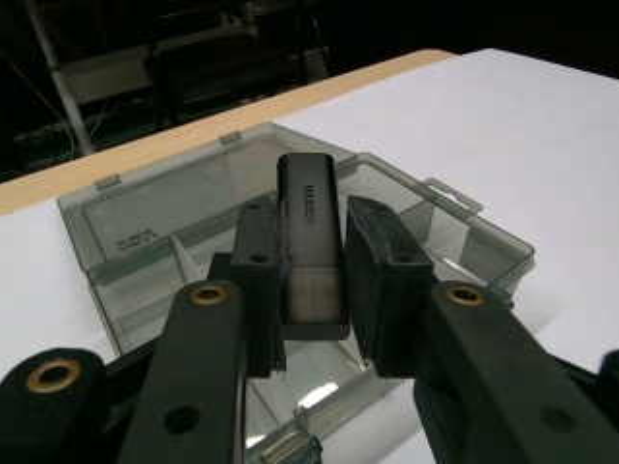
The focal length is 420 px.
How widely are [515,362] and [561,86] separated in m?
0.513

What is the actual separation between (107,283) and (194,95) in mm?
1001

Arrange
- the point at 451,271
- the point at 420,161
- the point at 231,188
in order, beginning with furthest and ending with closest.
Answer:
the point at 420,161, the point at 231,188, the point at 451,271

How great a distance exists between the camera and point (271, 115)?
47.4 centimetres

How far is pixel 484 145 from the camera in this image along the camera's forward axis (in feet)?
1.236

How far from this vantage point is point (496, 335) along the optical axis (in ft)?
0.208

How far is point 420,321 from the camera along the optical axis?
80 millimetres

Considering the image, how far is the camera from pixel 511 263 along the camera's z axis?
0.738 ft

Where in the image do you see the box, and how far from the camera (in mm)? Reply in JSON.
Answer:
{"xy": [496, 236], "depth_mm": 232}

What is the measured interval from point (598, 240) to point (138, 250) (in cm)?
28.8

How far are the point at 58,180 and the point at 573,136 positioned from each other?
0.477m

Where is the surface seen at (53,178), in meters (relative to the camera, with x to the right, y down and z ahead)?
(-0.248, -0.051, 0.390)

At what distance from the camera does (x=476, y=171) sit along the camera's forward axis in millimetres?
347

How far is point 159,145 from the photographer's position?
1.416 feet

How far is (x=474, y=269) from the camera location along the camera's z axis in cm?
25.1

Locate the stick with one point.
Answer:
(310, 217)

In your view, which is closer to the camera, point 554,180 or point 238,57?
point 554,180

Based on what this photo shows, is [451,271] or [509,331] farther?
[451,271]

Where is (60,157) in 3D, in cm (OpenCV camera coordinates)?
(-95.3, -28.6, 154.9)
